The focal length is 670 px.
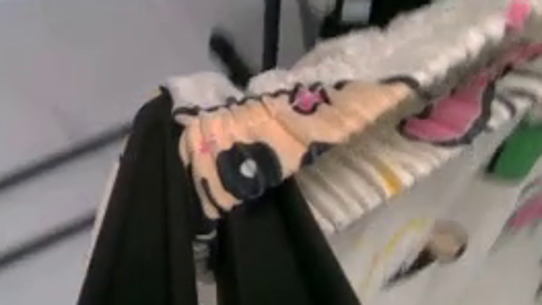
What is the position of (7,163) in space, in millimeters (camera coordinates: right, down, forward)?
(-471, 22, 1148)

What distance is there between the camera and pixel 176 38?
1.345 metres

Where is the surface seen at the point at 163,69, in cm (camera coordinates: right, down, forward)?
(-21.0, -16.2, 129.7)

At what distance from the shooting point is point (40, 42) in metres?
1.299

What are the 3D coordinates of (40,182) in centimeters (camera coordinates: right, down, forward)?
(-40.4, 5.4, 113.5)

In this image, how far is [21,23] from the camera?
131.3 centimetres

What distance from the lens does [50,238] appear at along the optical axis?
1070 millimetres

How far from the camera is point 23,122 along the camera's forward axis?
3.931ft

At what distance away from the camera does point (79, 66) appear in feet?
4.203

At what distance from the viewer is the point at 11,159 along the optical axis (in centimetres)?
115.2

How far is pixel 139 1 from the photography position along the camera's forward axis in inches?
54.45

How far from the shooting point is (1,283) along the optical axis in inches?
40.17
